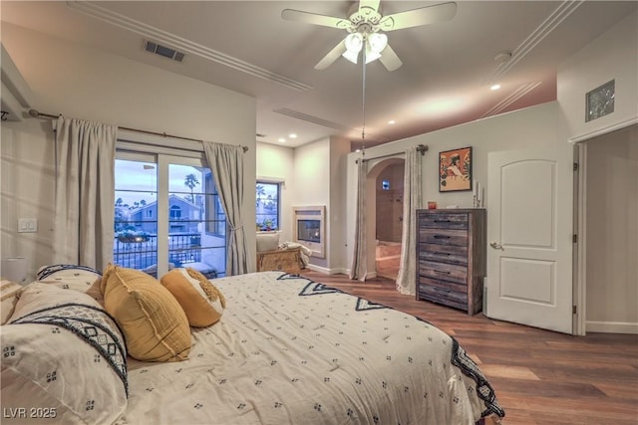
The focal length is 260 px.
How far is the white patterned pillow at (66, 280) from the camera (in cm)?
137.9
